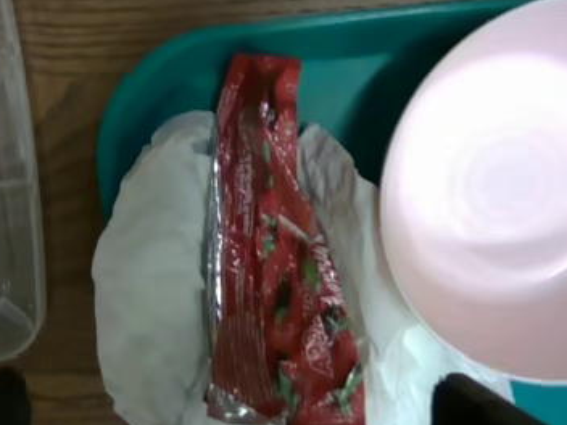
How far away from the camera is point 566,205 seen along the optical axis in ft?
0.68

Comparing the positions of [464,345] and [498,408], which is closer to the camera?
[498,408]

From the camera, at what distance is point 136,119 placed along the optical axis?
0.611 feet

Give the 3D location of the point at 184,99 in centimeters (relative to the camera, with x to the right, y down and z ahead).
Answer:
(-3.7, -4.2, 19.3)

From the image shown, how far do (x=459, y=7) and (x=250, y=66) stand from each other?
0.07 metres

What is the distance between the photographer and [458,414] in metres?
0.09

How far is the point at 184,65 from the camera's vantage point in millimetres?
184

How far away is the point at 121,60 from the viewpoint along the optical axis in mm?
195

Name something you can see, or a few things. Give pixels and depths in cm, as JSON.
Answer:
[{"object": "crumpled white napkin", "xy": [152, 305], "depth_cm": 18.9}, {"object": "small pink plate", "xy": [562, 174], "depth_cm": 20.6}, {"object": "red snack wrapper", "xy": [271, 255], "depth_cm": 19.0}]

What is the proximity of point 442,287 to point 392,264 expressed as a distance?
0.129 feet

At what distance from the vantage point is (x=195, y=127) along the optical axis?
0.596ft

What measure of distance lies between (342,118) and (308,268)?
5.9 centimetres

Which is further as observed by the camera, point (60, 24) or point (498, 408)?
point (60, 24)

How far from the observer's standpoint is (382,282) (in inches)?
6.80

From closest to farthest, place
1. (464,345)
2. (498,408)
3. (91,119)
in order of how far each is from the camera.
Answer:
(498,408)
(464,345)
(91,119)

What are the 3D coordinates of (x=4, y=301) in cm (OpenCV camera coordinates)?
(-11.4, 3.7, 20.3)

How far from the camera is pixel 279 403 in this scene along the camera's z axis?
18.8cm

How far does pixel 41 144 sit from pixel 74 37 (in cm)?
4.3
